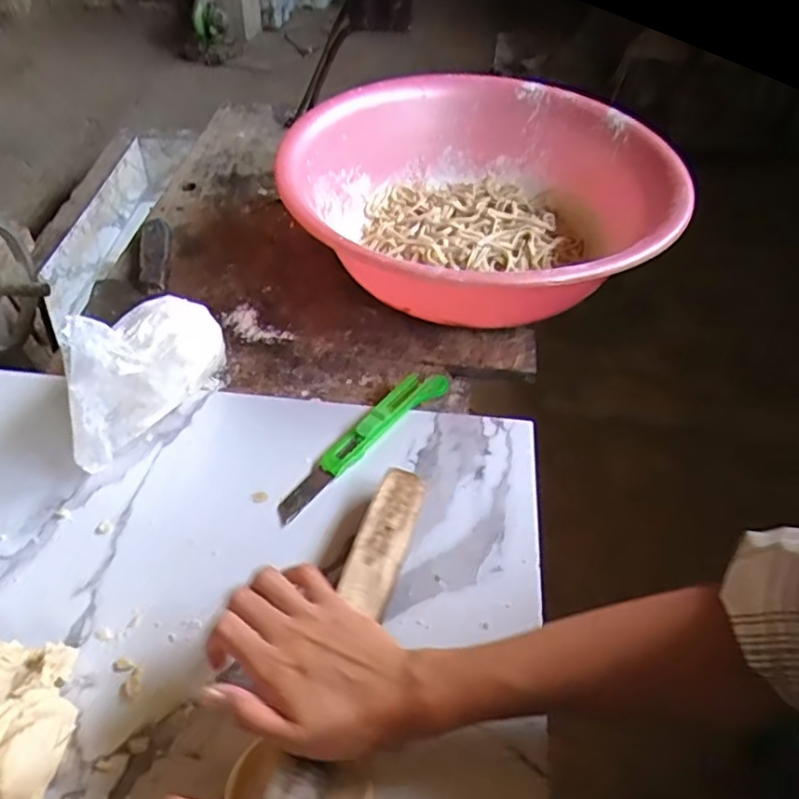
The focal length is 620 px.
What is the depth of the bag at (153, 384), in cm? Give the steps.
Opposite edges: (91, 318), (91, 474)
Real size across the line of sight ≈ 12.6 cm
Size in the image = 474 − 318 = 156 px
Distance from the camera = focal length × real size ÷ size in the image = 620 × 12.6 ÷ 156 = 50.1 cm
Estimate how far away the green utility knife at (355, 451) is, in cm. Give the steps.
Opposite edges: (277, 511), (442, 374)
Real size across the line of sight ≈ 18.2 cm
Size in the image = √((442 − 277)² + (511 − 374)²) = 214 px
Distance from the camera = focal length × real size ÷ size in the image = 620 × 18.2 ÷ 214 = 52.7 cm
